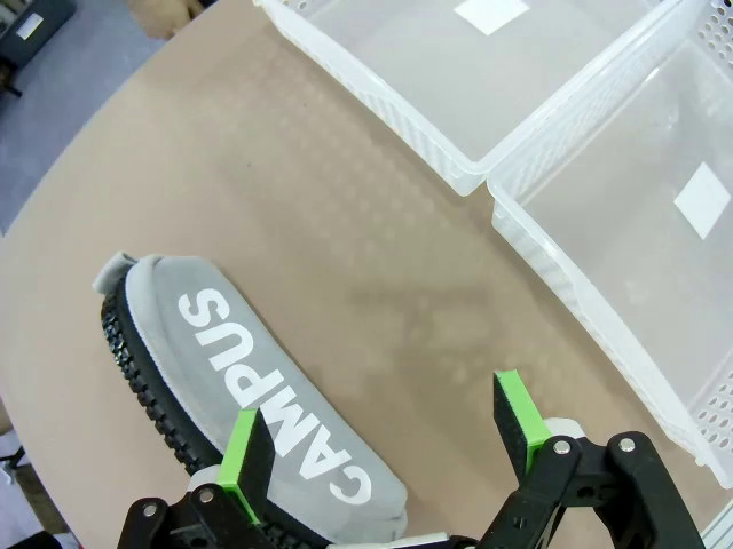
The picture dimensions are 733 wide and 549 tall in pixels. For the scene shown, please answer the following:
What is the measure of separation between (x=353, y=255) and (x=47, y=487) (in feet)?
1.176

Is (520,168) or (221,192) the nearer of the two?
(520,168)

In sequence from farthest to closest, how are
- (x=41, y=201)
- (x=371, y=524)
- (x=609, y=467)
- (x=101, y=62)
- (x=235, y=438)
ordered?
1. (x=101, y=62)
2. (x=41, y=201)
3. (x=371, y=524)
4. (x=235, y=438)
5. (x=609, y=467)

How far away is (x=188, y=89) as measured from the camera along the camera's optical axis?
0.285 metres

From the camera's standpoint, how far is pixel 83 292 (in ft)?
0.917

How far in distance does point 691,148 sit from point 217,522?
0.340 m

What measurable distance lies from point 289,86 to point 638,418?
1.071 feet

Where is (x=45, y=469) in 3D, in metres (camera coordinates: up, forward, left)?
(-0.174, 0.271, 0.298)

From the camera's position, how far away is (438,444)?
9.17 inches

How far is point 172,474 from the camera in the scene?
0.253 meters

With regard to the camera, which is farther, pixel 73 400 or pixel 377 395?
pixel 73 400

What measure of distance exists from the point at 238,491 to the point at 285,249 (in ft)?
0.601

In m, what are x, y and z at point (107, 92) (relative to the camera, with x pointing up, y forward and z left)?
(0.792, 1.371, 1.093)

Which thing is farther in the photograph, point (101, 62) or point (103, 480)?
point (101, 62)

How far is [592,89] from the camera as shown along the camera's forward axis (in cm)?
17.4

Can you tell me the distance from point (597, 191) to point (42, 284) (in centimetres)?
44.1

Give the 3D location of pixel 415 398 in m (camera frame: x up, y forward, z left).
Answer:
(-0.069, 0.238, -0.028)

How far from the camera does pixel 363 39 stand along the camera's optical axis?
26.6 cm

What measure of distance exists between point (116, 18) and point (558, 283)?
2191 mm

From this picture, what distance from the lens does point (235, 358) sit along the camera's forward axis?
21.6 cm

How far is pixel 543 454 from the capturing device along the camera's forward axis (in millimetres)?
86

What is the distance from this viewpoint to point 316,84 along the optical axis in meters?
0.269

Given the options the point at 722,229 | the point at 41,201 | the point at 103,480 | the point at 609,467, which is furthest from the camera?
the point at 41,201
